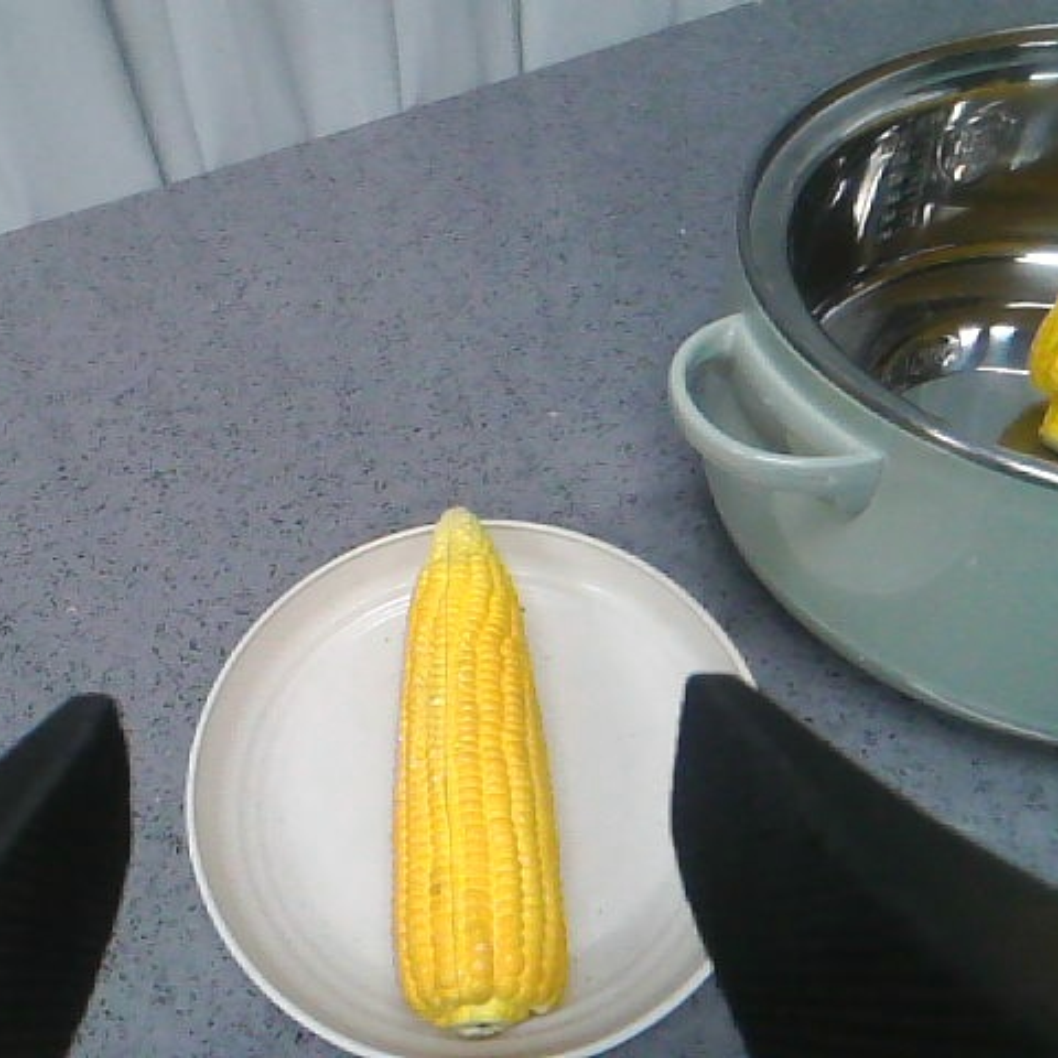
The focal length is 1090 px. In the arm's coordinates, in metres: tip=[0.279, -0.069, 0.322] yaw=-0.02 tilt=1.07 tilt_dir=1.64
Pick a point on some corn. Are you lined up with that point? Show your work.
Corn: pixel (479, 915)
Going straight down, the gripper lands: below the image
Gap right in the image ≈ -0.004 m
Gap up in the image ≈ 0.048 m
Image right, in the arm's axes = (cos(yaw), sin(yaw)) = (cos(-0.02), sin(-0.02)) = (1.000, -0.020)
Image up, in the arm's axes = (-sin(yaw), cos(yaw)) = (0.020, 1.000)
Move = gap right · image right + gap up · image up = -0.004 · (1.000, -0.020) + 0.048 · (0.020, 1.000) = (-0.003, 0.048) m
Goal = tip + move = (0.279, -0.069) + (-0.003, 0.048) = (0.276, -0.021) m
Length of the move = √((-0.003)² + 0.048²) = 0.048 m
Lined up (within 0.02 m)? 0.048 ≥ 0.02, so no
